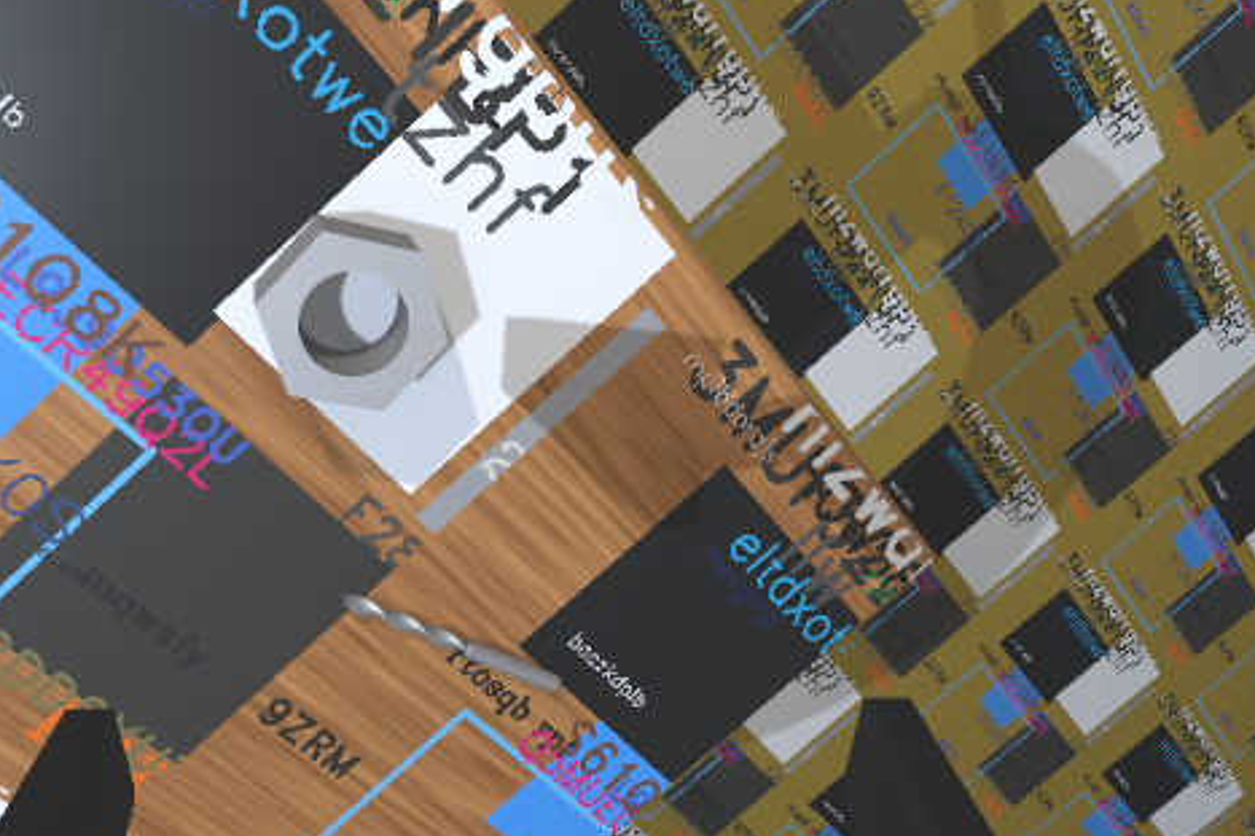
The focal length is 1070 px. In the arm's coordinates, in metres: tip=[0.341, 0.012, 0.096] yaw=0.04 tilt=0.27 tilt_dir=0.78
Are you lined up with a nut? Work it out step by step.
Nut: pixel (350, 366)
Spot straight below the gripper: (373, 385)
Error right in the picture ≈ -0.005 m
Error up in the picture ≈ 0.003 m
Picture right, in the arm's axes = (cos(yaw), sin(yaw)) = (cos(0.04), sin(0.04)) = (0.999, 0.040)
Picture up, in the arm's axes = (-sin(yaw), cos(yaw)) = (-0.040, 0.999)
Move = error right × picture right + error up × picture up = -0.005 × (0.999, 0.040) + 0.003 × (-0.040, 0.999) = (-0.005, 0.003) m
New position = tip + move = (0.341, 0.012) + (-0.005, 0.003) = (0.336, 0.015) m
Distance to move = √((-0.005)² + 0.003²) = 0.006 m
Lined up (within 0.02 m)? 0.006 < 0.02, so yes
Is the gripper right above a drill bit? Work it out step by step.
Drill bit: pixel (452, 641)
Spot straight below the gripper: (373, 385)
Error right in the picture ≈ 0.020 m
Error up in the picture ≈ -0.082 m
Picture right, in the arm's axes = (cos(yaw), sin(yaw)) = (cos(0.04), sin(0.04)) = (0.999, 0.040)
Picture up, in the arm's axes = (-sin(yaw), cos(yaw)) = (-0.040, 0.999)
Move = error right × picture right + error up × picture up = 0.020 × (0.999, 0.040) + (-0.082) × (-0.040, 0.999) = (0.023, -0.081) m
New position = tip + move = (0.341, 0.012) + (0.023, -0.081) = (0.364, -0.069) m
Distance to move = √(0.023² + (-0.081)²) = 0.084 m
Lined up (within 0.02 m)? 0.084 ≥ 0.02, so no
